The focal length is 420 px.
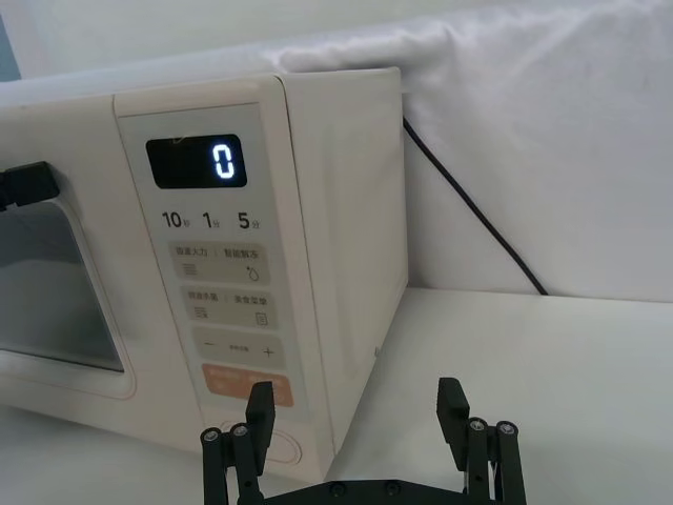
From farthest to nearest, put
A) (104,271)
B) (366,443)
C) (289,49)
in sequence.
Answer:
(289,49)
(366,443)
(104,271)

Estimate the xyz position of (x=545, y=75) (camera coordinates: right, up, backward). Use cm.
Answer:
(18.7, 16.8, -37.4)

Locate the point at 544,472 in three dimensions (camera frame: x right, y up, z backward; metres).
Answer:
(0.133, -0.139, -0.266)

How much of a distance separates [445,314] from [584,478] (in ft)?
0.717

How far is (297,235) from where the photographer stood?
20.3 cm

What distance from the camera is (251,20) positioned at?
557mm

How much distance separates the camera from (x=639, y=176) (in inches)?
15.00

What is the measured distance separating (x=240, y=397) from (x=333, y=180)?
0.464ft

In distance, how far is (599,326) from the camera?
40.5 cm

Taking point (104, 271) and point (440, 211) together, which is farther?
point (440, 211)

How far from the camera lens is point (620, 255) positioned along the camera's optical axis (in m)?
0.420

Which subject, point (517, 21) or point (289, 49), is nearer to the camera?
point (517, 21)

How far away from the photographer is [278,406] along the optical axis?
24.1 cm

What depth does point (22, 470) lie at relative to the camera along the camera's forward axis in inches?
12.38

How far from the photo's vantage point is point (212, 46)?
0.594 metres

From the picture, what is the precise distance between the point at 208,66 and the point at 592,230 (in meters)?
0.457

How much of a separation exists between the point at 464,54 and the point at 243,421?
369 mm
